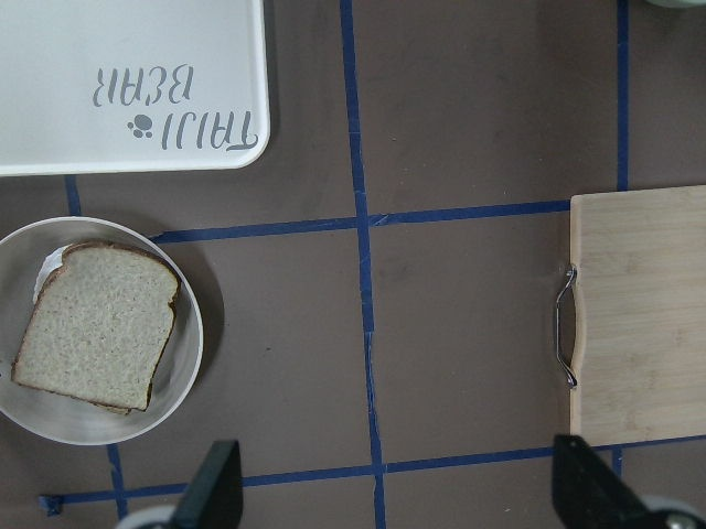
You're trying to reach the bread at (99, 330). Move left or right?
Confirmed: left.
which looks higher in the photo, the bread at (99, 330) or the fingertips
In the photo, the bread at (99, 330) appears higher than the fingertips.
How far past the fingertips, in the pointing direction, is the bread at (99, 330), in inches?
I'd say 10.0 inches.
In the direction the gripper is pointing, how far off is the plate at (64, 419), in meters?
About 0.280 meters along the axis.
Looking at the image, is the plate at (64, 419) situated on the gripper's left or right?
Left, no doubt.
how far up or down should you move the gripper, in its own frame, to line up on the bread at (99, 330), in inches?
Go 0.9 inches down.
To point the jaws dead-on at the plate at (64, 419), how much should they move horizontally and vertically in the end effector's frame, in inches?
Move 10.6 inches left and 4.4 inches down.
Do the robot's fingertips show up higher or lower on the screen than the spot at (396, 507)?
In the picture, the robot's fingertips appear higher than the spot at (396, 507).
